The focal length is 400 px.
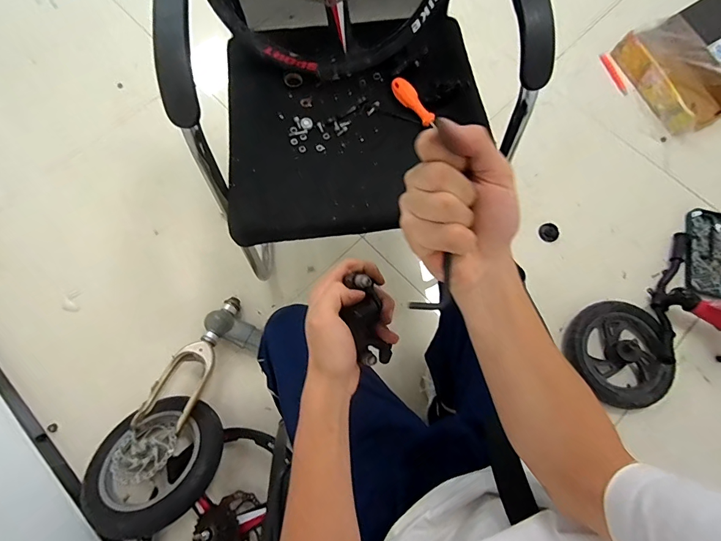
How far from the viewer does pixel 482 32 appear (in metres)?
1.372

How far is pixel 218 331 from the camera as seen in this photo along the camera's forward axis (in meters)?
1.006

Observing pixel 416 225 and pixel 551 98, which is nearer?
pixel 416 225

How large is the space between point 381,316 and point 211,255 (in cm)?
87.4

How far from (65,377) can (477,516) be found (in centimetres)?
105.0

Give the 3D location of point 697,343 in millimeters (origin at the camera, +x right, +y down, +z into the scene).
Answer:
(865, 188, 1033)

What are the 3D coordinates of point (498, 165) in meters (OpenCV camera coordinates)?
(0.089, -0.068, 0.261)

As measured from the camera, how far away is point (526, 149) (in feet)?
3.846

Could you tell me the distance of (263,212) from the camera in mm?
682

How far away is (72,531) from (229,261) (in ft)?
2.199

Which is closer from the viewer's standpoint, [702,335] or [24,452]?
[24,452]

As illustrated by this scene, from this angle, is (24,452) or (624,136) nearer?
(24,452)

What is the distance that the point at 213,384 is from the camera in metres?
0.993

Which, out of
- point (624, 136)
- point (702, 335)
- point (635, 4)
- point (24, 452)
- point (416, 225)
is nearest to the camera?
point (416, 225)

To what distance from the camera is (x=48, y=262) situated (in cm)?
109.2

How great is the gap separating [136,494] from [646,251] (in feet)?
4.540

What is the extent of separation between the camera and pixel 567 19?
1.627 meters

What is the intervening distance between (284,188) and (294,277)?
447 millimetres

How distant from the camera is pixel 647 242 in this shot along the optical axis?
3.681 ft

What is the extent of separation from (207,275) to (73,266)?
1.182ft

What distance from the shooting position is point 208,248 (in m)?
1.138

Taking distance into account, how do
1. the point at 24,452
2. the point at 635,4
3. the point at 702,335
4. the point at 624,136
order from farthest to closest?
the point at 635,4
the point at 624,136
the point at 702,335
the point at 24,452

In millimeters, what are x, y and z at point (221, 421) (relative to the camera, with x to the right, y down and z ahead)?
(-338, 365, 972)
